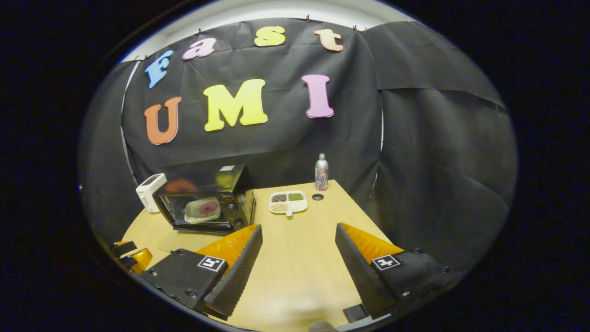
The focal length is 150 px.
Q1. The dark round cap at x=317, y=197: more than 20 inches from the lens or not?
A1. yes

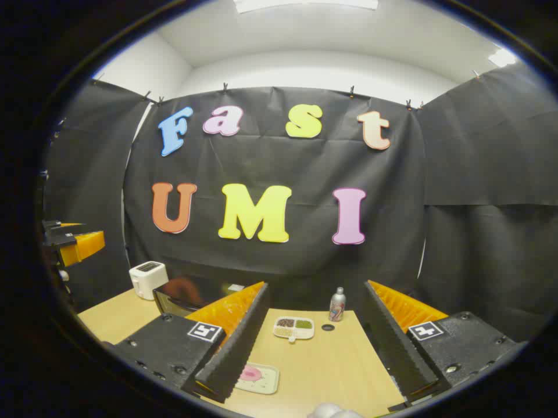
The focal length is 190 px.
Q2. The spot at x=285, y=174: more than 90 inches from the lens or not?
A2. no

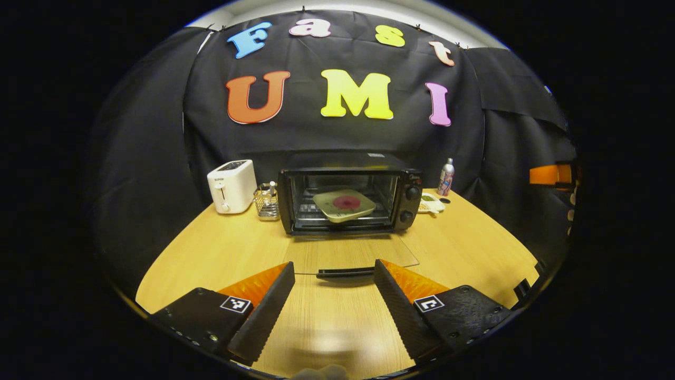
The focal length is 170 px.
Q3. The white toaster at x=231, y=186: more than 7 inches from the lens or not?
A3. yes

